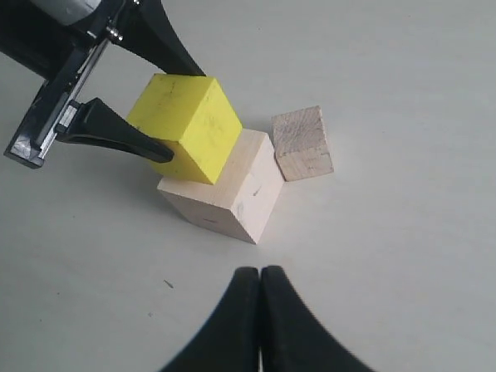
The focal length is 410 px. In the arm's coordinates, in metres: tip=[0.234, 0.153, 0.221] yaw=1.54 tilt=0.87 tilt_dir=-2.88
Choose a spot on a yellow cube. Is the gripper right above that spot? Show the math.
Yellow cube: pixel (193, 124)
Where the gripper would land: (347, 357)
Offset right in the image ≈ -0.079 m
Offset up in the image ≈ 0.145 m
Image right, in the arm's axes = (cos(yaw), sin(yaw)) = (cos(1.54), sin(1.54)) = (0.031, 1.000)
Image up, in the arm's axes = (-sin(yaw), cos(yaw)) = (-1.000, 0.031)
Move = offset right * image right + offset up * image up = -0.079 * (0.031, 1.000) + 0.145 * (-1.000, 0.031) = (-0.147, -0.075) m
New position = tip + move = (0.234, 0.153) + (-0.147, -0.075) = (0.087, 0.078) m
Distance to move = sqrt((-0.147)^2 + (-0.075)^2) = 0.165 m
Lined up (within 0.02 m)? 0.165 >= 0.02, so no
